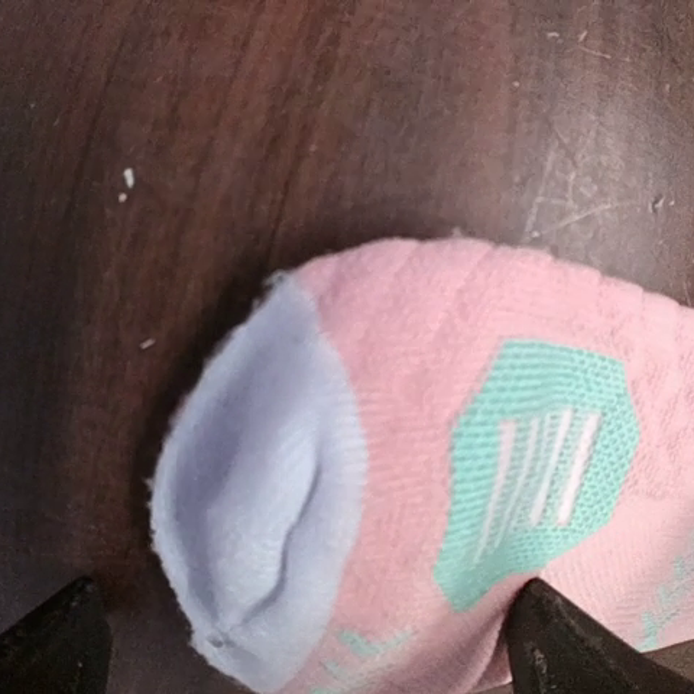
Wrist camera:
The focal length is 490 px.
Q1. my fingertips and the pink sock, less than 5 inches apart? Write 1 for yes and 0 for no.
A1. 1

